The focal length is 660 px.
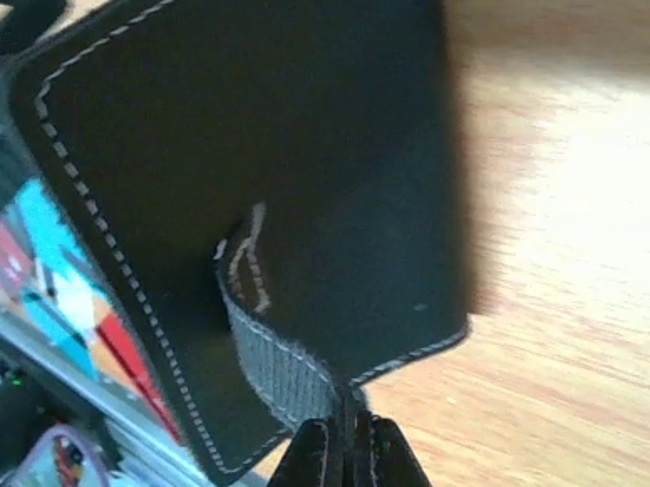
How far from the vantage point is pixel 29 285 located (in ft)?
1.427

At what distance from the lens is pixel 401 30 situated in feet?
0.367

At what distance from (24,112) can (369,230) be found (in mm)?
67

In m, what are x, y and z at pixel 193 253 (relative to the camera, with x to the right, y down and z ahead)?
(-0.021, 0.002, 0.107)

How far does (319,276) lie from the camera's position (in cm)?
12.8

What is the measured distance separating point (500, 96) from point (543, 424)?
89 millimetres

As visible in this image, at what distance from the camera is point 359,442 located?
83 mm

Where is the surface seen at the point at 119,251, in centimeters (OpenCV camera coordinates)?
(-3.0, 0.1, 9.9)

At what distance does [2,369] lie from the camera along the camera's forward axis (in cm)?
57.6

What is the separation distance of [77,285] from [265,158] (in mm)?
289

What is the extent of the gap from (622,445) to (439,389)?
0.172 feet

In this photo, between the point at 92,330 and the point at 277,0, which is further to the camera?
the point at 92,330

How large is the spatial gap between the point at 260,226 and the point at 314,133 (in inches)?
0.73

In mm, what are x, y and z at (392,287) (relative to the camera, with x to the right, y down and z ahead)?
(14, 9, 140)

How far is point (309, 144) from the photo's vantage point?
0.368 feet

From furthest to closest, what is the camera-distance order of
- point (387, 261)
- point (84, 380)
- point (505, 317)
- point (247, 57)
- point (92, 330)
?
point (84, 380) > point (92, 330) > point (505, 317) > point (387, 261) > point (247, 57)

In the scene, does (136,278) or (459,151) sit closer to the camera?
(136,278)

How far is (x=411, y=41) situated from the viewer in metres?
0.114

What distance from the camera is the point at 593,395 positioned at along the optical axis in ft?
0.499

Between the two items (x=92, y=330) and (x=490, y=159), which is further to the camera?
(x=92, y=330)

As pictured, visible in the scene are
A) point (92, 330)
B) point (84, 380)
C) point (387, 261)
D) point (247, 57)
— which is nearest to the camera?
point (247, 57)

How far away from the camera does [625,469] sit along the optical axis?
0.158 metres
